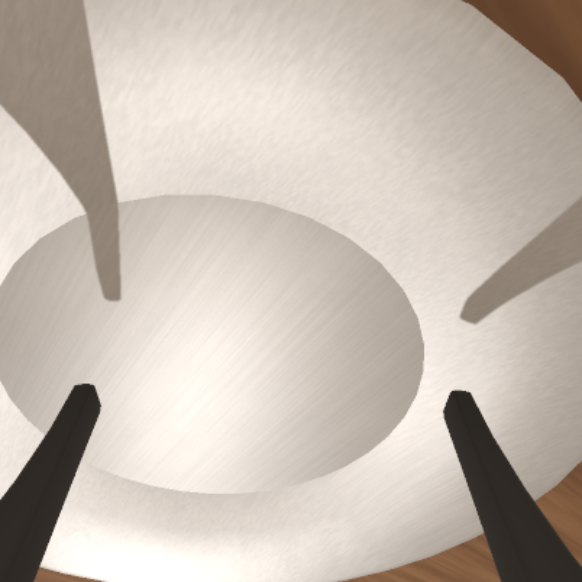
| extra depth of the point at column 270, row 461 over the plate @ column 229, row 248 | 55 mm |
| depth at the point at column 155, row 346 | 121 mm |
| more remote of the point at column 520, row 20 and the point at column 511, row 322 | the point at column 511, row 322 |
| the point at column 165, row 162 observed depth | 85 mm |
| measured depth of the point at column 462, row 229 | 93 mm |
